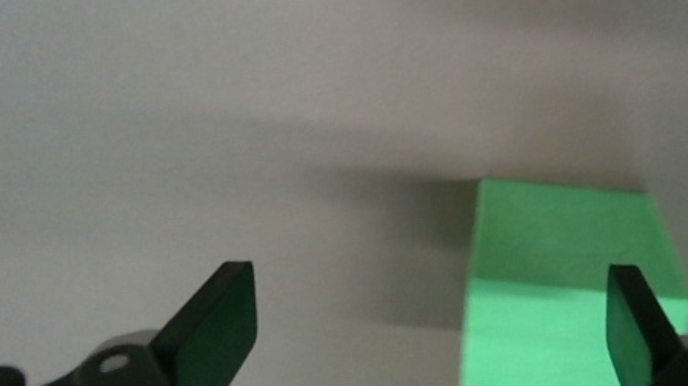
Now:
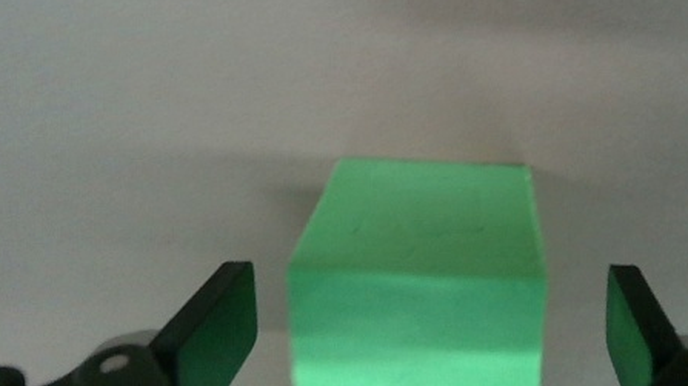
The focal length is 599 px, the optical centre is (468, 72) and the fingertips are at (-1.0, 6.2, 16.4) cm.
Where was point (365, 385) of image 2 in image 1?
[523, 381]
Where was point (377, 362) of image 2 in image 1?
[537, 362]
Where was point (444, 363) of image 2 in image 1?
[593, 365]
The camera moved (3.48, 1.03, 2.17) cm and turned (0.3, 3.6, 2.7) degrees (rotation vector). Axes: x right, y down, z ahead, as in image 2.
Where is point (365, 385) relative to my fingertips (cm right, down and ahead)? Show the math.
Same point in image 1: (523, 381)
Lens distortion: small
Corrected for the turn = (523, 381) rotated by (-0.3, -3.6, -2.7) degrees = (500, 382)
Parallax in x = 500 - 365 = 135 px
Pixels from centre = 500 - 468 = 32 px
Depth = (focal length · move right - pixels from centre · move ahead) / parallax = (599 · 3.48 - 32 · 2.17) / 135 = (2084.52 - 69.44) / 135 = 2015.08 / 135 = 14.9 cm
Right of the camera = (x - centre x) · depth / focal length = (365 - 468) · 14.9 / 599 = -2.6 cm
Down from the camera = (y - centre y) · depth / focal length = (385 - 72) · 14.9 / 599 = 7.8 cm
Offset = (right, down, depth) - fingertips = (-2.6, 7.8, 14.9) - (-1.0, 6.2, 16.4) = (-1.6, 1.6, -1.5) cm
Is that point where the fingertips would close? maybe
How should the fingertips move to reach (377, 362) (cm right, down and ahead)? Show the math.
Same point in image 1: (537, 362)
Lens distortion: small
Corrected for the turn = (537, 362) rotated by (-0.3, -3.6, -2.7) degrees = (513, 361)
Parallax in x = 513 - 377 = 136 px
Pixels from centre = 513 - 468 = 45 px
Depth = (focal length · move right - pixels from centre · move ahead) / parallax = (599 · 3.48 - 45 · 2.17) / 136 = (2084.52 - 97.65) / 136 = 1986.87 / 136 = 14.6 cm
Right of the camera = (x - centre x) · depth / focal length = (377 - 468) · 14.6 / 599 = -2.2 cm
Down from the camera = (y - centre y) · depth / focal length = (362 - 72) · 14.6 / 599 = 7.1 cm
Offset = (right, down, depth) - fingertips = (-2.2, 7.1, 14.6) - (-1.0, 6.2, 16.4) = (-1.2, 0.9, -1.8) cm
Is that point where the fingertips would close? yes
